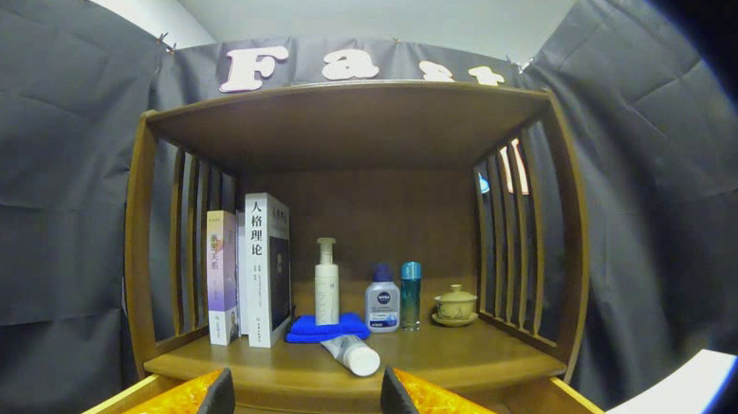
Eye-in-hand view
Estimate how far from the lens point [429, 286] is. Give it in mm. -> 623 mm
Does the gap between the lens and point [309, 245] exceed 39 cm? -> yes
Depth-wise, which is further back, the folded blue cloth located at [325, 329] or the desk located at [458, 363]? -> the folded blue cloth
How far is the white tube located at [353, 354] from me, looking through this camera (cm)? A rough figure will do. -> 31 cm
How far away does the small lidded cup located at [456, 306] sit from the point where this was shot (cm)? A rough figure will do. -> 52 cm
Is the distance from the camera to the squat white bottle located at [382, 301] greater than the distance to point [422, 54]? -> no
